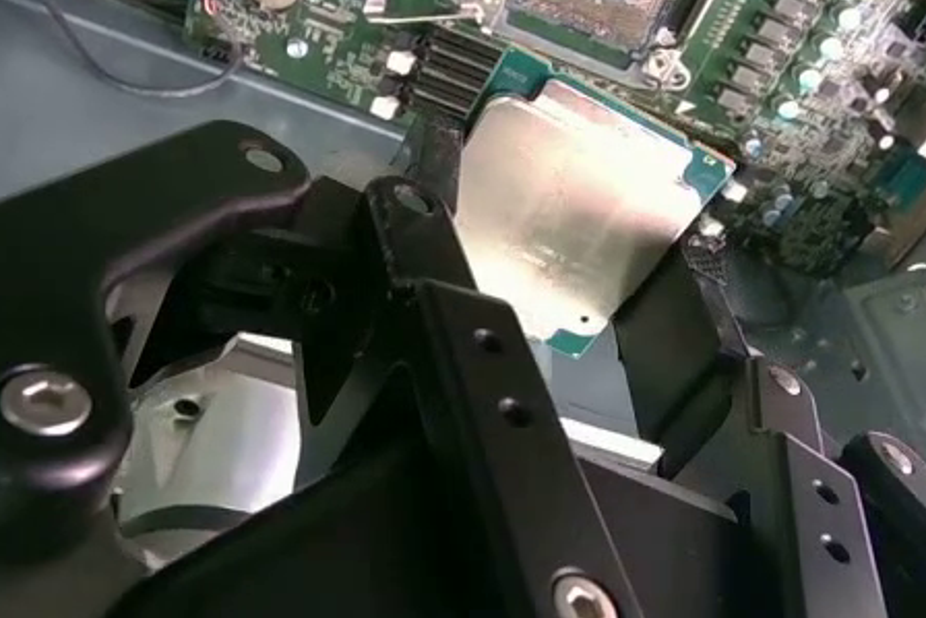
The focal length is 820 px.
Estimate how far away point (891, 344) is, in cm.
30.0
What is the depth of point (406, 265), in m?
0.099
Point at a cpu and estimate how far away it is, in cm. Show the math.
Pixel: (573, 201)
Endpoints: (461, 157), (656, 262)
Size in pixels = √((656 - 461)² + (262 - 157)²) = 221 px
True size ≈ 4.1 cm
Depth = focal length · true size / size in pixels = 820 · 4.1 / 221 = 15.2 cm
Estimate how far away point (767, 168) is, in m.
0.352
